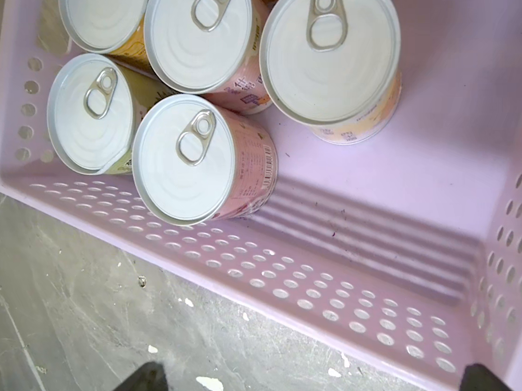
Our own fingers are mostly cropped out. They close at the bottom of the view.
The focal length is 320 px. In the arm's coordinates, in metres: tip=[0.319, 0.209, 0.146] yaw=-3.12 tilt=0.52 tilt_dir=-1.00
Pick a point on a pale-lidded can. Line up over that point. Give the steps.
Pale-lidded can: pixel (330, 41)
Where the gripper would land: (358, 279)
Error right in the image ≈ -0.010 m
Error up in the image ≈ 0.126 m
Image right, in the arm's axes = (cos(yaw), sin(yaw)) = (cos(-3.12), sin(-3.12)) = (-1.000, -0.022)
Image up, in the arm's axes = (-sin(yaw), cos(yaw)) = (0.022, -1.000)
Move = error right × image right + error up × image up = -0.010 × (-1.000, -0.022) + 0.126 × (0.022, -1.000) = (0.013, -0.126) m
New position = tip + move = (0.319, 0.209) + (0.013, -0.126) = (0.332, 0.083) m
Distance to move = √(0.013² + (-0.126)²) = 0.127 m
Lined up before the move (within 0.02 m)? 0.127 ≥ 0.02, so no
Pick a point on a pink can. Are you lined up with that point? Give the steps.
Pink can: pixel (205, 162)
Where the gripper would land: (358, 279)
Error right in the image ≈ -0.088 m
Error up in the image ≈ 0.069 m
Image right, in the arm's axes = (cos(yaw), sin(yaw)) = (cos(-3.12), sin(-3.12)) = (-1.000, -0.022)
Image up, in the arm's axes = (-sin(yaw), cos(yaw)) = (0.022, -1.000)
Move = error right × image right + error up × image up = -0.088 × (-1.000, -0.022) + 0.069 × (0.022, -1.000) = (0.090, -0.067) m
New position = tip + move = (0.319, 0.209) + (0.090, -0.067) = (0.409, 0.142) m
Distance to move = √(0.090² + (-0.067)²) = 0.112 m
Lined up (within 0.02 m)? 0.112 ≥ 0.02, so no
